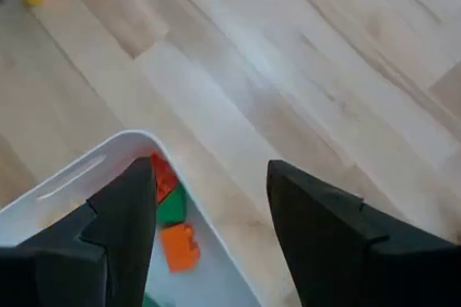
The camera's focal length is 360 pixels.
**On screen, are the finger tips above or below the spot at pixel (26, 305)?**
above

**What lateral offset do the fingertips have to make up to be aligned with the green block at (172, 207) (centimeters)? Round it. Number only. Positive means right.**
-2

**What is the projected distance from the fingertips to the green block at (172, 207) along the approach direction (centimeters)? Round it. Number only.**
14

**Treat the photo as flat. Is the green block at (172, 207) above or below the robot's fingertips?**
below

